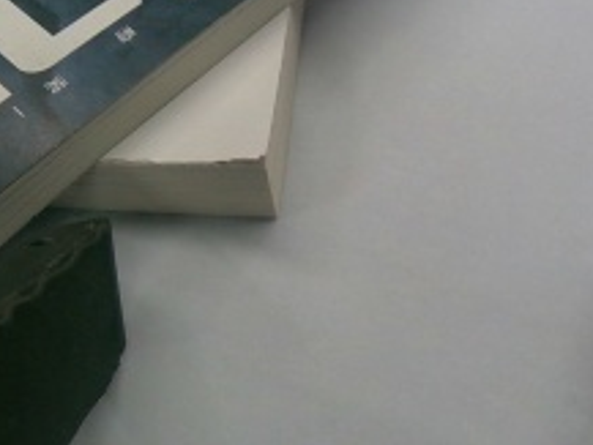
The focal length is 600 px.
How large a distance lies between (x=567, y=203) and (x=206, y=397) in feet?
0.235

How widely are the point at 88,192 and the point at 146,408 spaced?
0.036 metres

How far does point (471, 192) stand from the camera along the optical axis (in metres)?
0.108

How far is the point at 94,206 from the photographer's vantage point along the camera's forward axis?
0.336 feet

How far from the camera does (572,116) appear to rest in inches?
4.47

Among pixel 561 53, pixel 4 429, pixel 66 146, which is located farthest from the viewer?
pixel 561 53

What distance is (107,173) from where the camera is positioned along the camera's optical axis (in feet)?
0.323

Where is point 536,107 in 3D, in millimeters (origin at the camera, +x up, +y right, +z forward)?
(23, 48, 115)

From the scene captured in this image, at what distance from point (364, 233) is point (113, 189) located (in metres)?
0.044

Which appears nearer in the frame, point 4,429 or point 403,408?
point 4,429

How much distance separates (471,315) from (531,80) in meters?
0.053

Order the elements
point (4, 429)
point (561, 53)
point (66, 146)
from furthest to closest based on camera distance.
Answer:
point (561, 53), point (66, 146), point (4, 429)

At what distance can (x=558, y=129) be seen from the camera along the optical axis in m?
0.112

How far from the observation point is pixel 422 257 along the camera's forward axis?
10.3 centimetres

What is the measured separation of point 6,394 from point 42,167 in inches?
1.41

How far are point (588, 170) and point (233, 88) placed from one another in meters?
0.067

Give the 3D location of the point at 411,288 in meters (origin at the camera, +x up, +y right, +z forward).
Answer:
(-0.011, 0.020, 0.101)

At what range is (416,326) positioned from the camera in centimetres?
9.8

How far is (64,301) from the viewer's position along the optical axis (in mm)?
73

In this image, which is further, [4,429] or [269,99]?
[269,99]

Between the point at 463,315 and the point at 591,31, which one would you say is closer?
the point at 463,315

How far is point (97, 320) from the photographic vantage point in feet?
0.263

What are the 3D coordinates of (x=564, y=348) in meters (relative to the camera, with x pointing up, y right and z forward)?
(-0.021, 0.044, 0.094)
